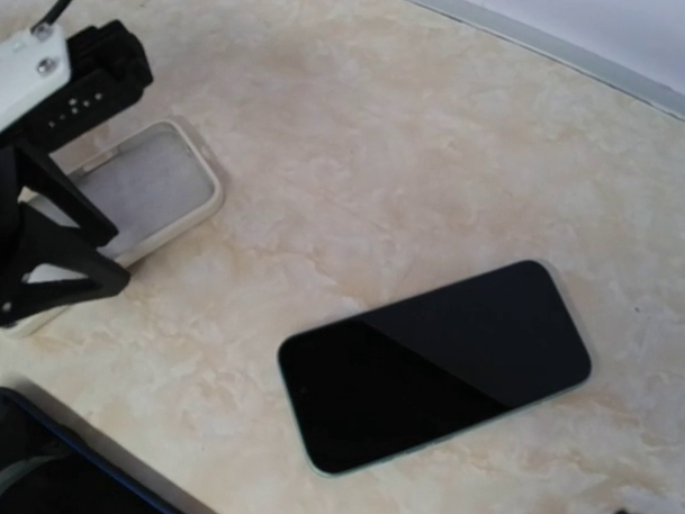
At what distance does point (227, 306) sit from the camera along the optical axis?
297 mm

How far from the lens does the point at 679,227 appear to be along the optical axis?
305 mm

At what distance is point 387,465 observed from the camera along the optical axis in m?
0.26

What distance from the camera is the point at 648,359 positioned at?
0.899 ft

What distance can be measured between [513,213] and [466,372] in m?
0.10

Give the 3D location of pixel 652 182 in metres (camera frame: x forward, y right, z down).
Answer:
(0.319, 0.187, -0.045)

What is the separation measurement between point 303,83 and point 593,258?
207 millimetres

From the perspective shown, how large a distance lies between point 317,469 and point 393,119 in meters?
0.21

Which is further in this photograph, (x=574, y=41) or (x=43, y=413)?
(x=574, y=41)

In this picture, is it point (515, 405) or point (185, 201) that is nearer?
point (515, 405)

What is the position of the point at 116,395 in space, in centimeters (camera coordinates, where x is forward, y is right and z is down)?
(27.9, -11.6, 7.1)

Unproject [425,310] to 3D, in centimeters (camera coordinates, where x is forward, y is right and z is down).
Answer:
(28.3, 4.1, 2.7)

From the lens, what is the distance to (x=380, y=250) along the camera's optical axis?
308mm

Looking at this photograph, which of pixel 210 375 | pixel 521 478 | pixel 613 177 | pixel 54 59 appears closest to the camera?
pixel 54 59

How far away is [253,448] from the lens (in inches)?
10.44

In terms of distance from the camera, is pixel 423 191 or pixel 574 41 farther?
pixel 574 41

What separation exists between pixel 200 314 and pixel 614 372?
21.6 cm

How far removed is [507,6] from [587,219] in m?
0.19

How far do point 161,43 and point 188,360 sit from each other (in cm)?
23.5

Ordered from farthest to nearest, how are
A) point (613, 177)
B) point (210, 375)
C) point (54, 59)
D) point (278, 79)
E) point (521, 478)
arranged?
point (278, 79) → point (613, 177) → point (210, 375) → point (521, 478) → point (54, 59)

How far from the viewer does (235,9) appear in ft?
1.30

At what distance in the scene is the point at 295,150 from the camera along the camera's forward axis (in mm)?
339

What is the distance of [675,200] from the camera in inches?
12.34
